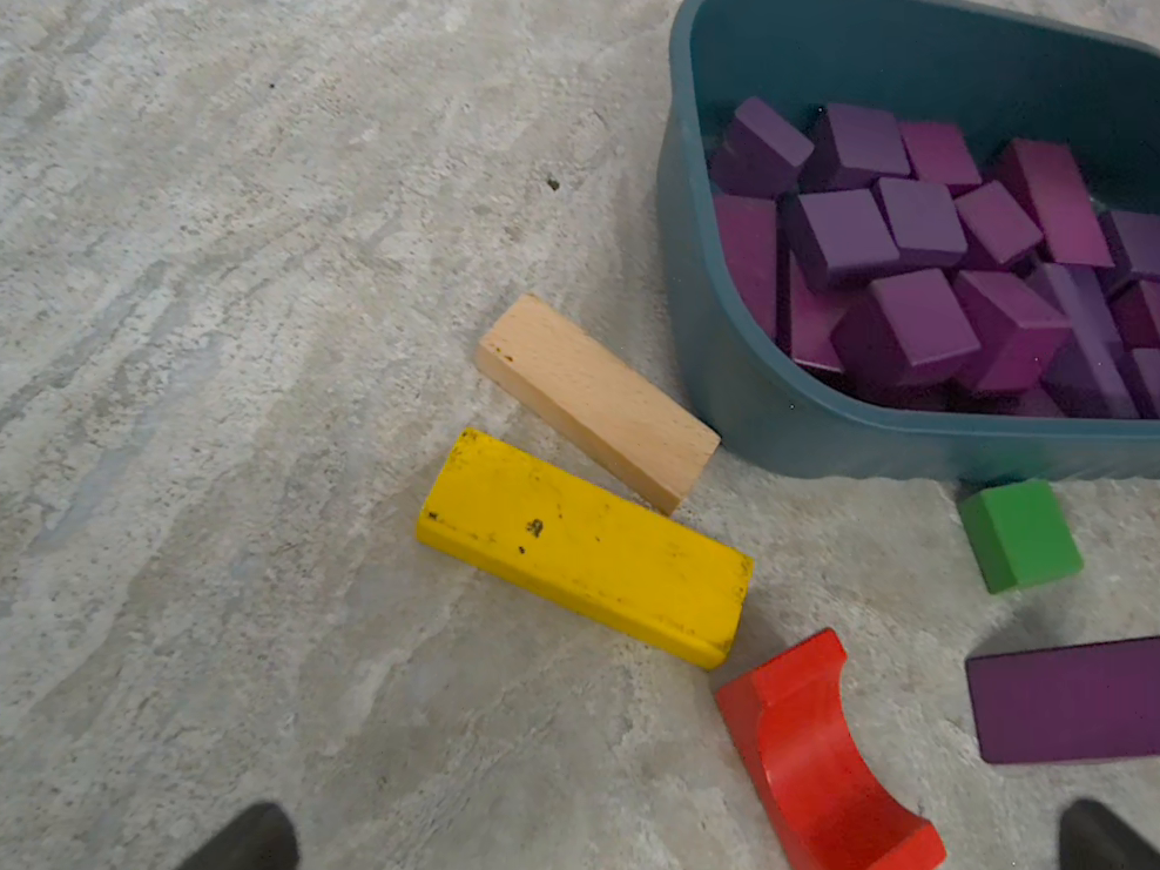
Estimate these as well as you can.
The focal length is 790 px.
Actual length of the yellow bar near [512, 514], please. 8.8 cm
